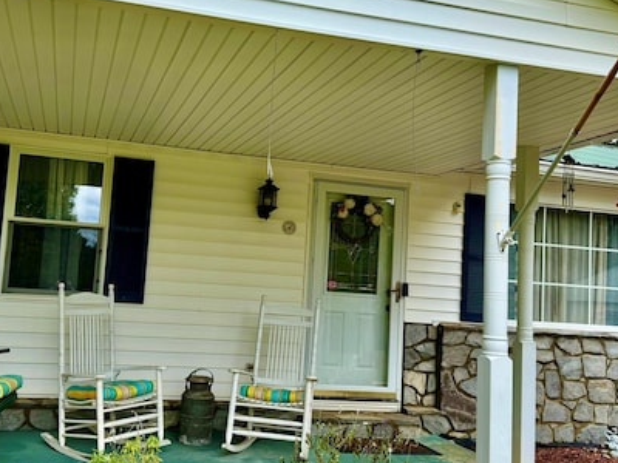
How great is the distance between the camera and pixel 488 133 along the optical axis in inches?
120

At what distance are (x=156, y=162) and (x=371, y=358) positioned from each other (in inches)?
100.0

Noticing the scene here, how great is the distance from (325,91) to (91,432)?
3.09 metres

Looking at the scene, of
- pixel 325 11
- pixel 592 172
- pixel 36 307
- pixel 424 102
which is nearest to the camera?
pixel 325 11

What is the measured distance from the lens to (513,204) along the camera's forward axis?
235 inches

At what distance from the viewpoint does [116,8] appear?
2.48m

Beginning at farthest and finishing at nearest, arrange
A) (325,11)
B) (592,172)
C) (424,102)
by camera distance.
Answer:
(592,172)
(424,102)
(325,11)

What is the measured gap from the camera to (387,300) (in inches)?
228

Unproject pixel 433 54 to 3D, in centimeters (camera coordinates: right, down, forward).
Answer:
(56, -81, 295)

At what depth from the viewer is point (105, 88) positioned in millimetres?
3724

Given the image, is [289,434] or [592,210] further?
[592,210]

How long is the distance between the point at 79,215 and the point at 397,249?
2.78 m

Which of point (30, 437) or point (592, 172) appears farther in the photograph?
point (592, 172)

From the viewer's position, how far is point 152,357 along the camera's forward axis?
5023 millimetres

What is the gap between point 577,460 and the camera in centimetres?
532

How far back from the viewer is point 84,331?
15.4 feet

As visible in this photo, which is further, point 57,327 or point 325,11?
point 57,327

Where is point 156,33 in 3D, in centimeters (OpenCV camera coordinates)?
(-72, -94, 294)

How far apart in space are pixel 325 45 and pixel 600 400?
4.67 m

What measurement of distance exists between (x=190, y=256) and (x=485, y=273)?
9.18 feet

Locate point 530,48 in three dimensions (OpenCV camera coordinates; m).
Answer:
(1.03, -0.86, 3.05)

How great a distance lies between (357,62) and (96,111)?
1.97 metres

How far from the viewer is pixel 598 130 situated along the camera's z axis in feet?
14.2
